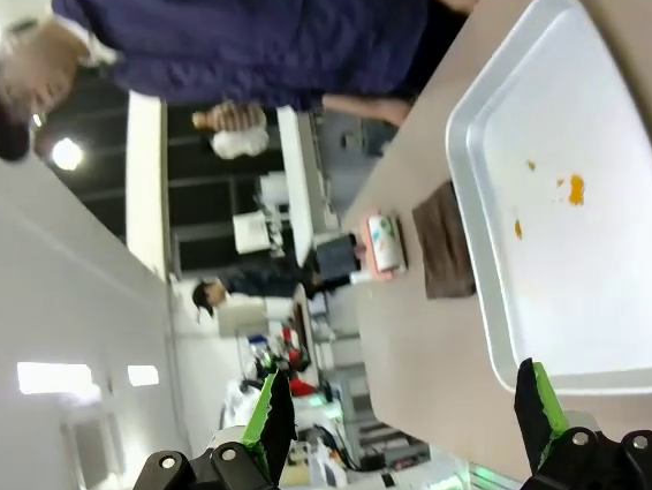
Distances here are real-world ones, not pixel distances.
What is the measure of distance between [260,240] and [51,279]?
113.60 inches

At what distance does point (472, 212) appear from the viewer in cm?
51.5

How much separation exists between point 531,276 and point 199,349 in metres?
5.776

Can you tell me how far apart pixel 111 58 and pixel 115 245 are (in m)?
3.867

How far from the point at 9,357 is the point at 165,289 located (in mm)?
4009

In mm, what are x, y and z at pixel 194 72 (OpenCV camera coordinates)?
(-225, -298, 658)

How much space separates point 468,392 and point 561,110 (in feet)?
1.411

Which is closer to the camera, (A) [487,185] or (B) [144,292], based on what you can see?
(A) [487,185]

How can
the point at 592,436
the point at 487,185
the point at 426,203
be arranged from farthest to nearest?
the point at 426,203, the point at 487,185, the point at 592,436

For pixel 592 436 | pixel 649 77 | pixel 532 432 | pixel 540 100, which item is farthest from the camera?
pixel 540 100

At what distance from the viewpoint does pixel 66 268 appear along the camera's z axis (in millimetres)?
2729

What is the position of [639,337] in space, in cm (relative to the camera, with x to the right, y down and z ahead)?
(26.2, 7.5, 27.5)

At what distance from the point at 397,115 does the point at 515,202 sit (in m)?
0.512

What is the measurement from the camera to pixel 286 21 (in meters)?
0.565

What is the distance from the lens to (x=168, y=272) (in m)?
5.748

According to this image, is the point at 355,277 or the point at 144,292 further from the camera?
the point at 144,292

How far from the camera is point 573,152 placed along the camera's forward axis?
13.46 inches

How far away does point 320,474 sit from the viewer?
2912mm

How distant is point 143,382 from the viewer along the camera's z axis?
13.233 feet

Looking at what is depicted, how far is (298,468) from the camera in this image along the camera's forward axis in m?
2.948

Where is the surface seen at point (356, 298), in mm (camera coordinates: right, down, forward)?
(88, 152, 1196)

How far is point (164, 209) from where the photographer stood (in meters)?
5.763

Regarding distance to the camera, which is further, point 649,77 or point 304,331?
point 304,331
